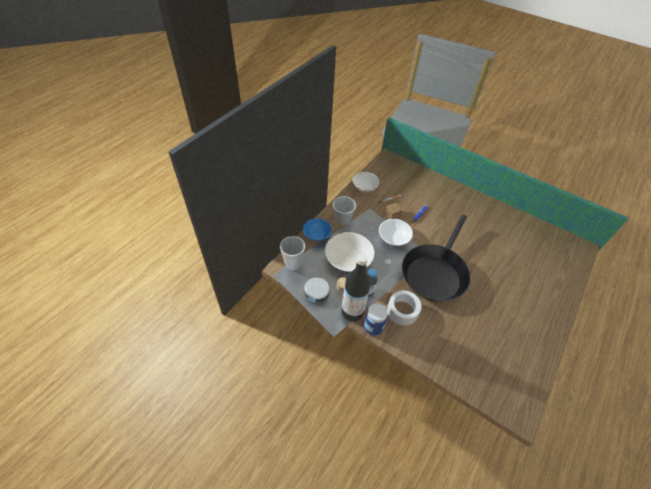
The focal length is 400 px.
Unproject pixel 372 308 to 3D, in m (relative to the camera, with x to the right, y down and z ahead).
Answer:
(0.144, 0.196, 1.236)

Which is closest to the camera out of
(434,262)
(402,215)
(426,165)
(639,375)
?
(434,262)

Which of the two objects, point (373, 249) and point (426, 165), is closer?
point (373, 249)

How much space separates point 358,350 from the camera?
1953 mm

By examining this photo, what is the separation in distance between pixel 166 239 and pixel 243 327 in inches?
29.56

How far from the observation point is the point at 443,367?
1.234 metres

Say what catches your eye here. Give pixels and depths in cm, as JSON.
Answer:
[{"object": "jar", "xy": [375, 319], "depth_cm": 121.4}, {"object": "cup", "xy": [292, 248], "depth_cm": 144.2}, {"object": "can", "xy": [316, 290], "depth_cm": 134.7}]

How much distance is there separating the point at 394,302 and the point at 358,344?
683mm

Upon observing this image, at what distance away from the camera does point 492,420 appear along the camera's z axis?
3.772 ft

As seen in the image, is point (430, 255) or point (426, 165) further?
point (426, 165)

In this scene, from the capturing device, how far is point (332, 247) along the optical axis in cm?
148.7

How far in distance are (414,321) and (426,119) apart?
4.862 ft

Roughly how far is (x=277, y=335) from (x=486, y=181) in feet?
3.912

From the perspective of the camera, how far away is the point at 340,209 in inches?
62.99

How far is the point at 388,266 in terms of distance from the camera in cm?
146.4

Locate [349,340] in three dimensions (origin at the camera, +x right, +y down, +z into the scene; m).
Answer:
(0.118, 0.471, 1.983)

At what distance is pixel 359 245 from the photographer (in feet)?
4.934

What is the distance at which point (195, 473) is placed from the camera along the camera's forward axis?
1.600 m
